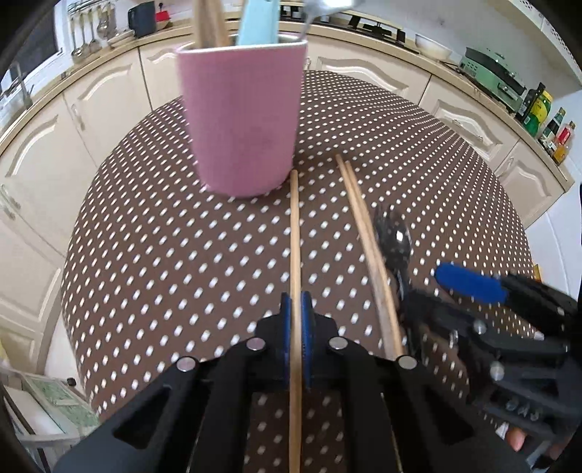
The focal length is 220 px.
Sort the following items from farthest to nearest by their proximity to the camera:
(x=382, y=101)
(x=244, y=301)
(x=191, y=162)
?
1. (x=382, y=101)
2. (x=191, y=162)
3. (x=244, y=301)

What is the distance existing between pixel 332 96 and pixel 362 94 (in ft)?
0.227

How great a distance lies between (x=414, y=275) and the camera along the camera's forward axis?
0.135m

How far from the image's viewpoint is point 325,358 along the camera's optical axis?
0.244 feet

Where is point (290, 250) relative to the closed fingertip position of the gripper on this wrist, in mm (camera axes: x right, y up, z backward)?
(-1, 30, -3)

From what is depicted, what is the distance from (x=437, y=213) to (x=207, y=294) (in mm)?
191

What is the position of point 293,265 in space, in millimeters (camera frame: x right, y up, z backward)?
(1, -12, -128)

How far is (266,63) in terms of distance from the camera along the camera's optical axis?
0.245 ft

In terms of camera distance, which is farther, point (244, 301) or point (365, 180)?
point (365, 180)

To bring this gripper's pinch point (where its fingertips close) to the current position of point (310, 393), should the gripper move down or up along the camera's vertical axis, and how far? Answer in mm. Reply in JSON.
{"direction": "down", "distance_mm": 40}

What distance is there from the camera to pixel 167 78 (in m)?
0.639

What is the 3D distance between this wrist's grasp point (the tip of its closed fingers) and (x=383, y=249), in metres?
0.069

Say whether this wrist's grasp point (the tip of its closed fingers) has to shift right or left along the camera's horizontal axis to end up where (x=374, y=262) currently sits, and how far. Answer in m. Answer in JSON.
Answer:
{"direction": "right", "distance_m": 0.051}

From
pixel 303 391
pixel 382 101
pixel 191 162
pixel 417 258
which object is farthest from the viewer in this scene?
pixel 382 101

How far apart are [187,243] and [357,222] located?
113mm

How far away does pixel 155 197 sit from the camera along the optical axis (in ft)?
0.472

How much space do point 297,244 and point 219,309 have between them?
59mm

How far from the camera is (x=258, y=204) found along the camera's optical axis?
0.149 metres

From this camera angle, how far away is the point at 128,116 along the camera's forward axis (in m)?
0.731

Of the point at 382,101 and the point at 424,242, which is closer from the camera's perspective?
the point at 424,242

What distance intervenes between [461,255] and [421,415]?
6.08 inches

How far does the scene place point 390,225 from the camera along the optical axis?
5.94 inches

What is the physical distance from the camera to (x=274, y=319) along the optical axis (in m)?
0.097

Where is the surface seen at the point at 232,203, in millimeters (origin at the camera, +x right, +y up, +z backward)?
(-41, 27, -147)

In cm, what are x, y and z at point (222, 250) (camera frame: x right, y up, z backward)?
(-4.2, -0.4, -12.9)

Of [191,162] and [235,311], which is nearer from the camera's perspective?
[235,311]

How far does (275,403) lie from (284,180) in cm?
14.5
